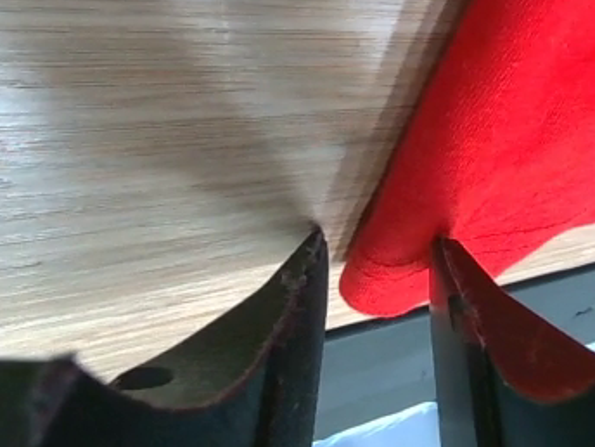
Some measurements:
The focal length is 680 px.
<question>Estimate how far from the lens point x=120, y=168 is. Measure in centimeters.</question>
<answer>10.6</answer>
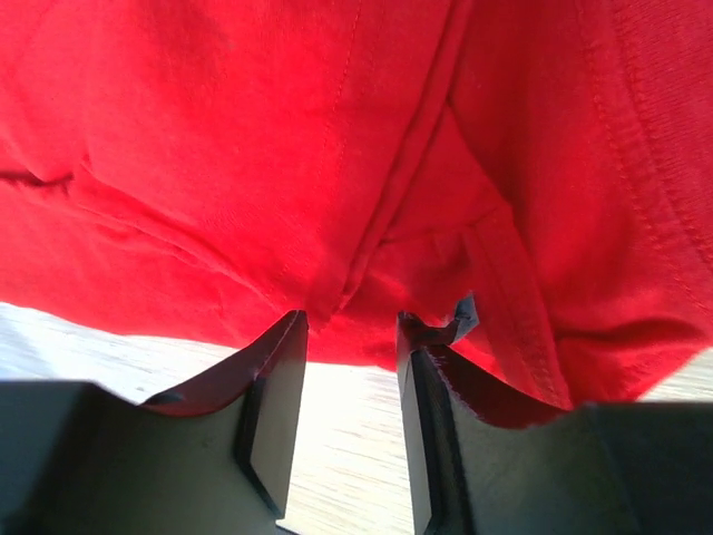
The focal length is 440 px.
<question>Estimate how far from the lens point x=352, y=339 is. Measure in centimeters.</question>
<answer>17.5</answer>
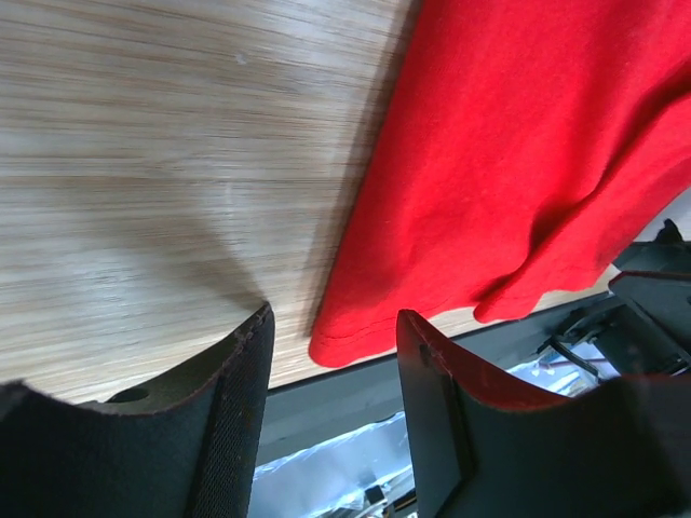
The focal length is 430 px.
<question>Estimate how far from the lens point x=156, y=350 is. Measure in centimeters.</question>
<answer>13.6</answer>
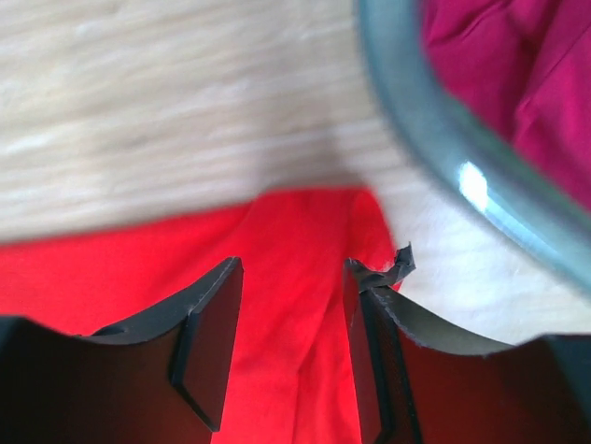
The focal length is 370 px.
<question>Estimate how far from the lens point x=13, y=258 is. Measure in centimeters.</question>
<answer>24.4</answer>
